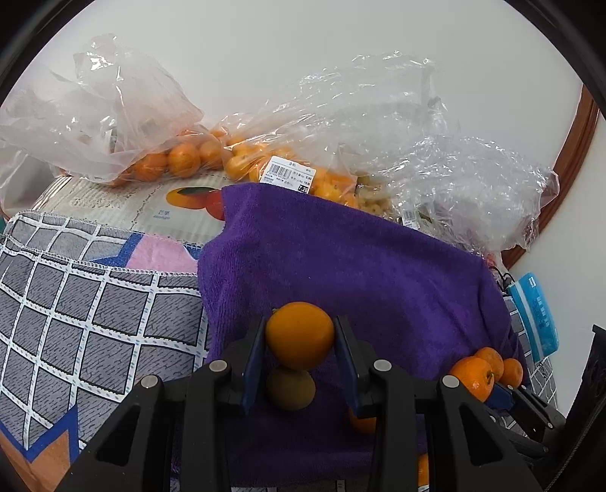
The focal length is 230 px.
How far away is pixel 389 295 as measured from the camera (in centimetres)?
20.3

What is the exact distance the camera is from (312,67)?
21.7 cm

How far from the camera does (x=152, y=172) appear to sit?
0.201 metres

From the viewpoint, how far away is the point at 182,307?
0.442 feet

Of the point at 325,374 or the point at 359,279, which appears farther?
the point at 359,279

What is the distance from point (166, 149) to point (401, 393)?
286mm

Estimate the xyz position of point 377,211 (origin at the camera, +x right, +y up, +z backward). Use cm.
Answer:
(9.1, 6.0, -25.5)

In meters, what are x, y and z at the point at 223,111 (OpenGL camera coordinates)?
(-0.103, 0.208, -0.257)

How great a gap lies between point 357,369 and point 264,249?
10.7cm

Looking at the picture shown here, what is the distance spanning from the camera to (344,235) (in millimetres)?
218

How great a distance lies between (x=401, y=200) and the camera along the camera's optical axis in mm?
256

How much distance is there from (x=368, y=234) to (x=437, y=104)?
265 millimetres

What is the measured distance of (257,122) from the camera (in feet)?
0.740

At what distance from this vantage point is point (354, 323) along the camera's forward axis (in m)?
0.170

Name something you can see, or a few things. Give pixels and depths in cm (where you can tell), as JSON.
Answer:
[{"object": "purple towel", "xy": [341, 265], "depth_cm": 20.6}, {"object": "greenish-yellow fruit", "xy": [290, 390], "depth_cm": 10.4}, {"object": "small smooth orange fruit", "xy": [299, 336], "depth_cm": 10.0}, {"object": "checked cloth", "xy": [94, 310]}]

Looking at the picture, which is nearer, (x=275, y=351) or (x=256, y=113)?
(x=275, y=351)

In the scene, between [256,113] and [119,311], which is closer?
[119,311]

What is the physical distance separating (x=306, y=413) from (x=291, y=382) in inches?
1.18
